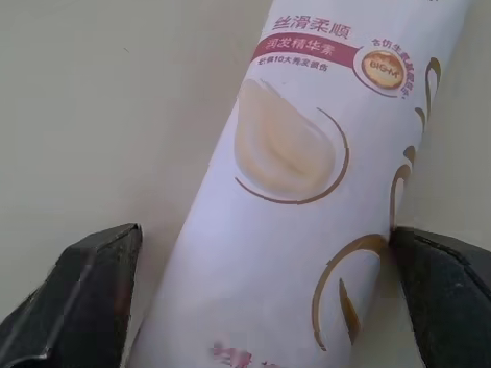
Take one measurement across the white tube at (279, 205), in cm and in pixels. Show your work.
Actual size ≈ 4.1 cm
Edges: (203, 181), (385, 240)
Size in pixels = √((385 − 203)² + (240 − 181)²) = 191 px
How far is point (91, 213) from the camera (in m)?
0.11
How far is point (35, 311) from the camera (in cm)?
6.2
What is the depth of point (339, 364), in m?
0.08
